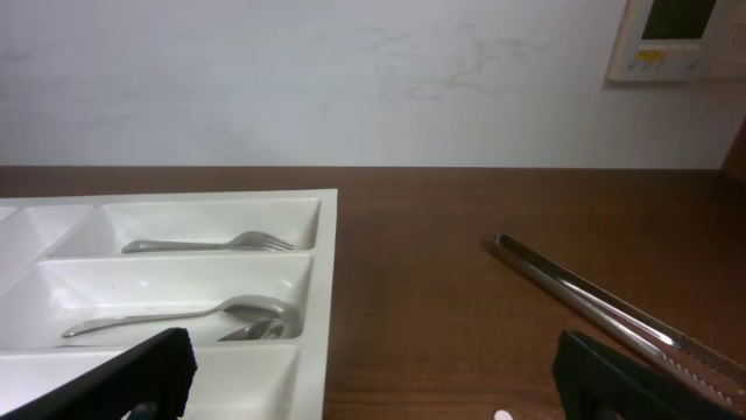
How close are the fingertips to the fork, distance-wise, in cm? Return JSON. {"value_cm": 35}
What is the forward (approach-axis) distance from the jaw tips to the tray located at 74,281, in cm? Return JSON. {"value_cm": 20}
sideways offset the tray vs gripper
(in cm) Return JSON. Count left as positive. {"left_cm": 26}
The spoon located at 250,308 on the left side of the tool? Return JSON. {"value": true}
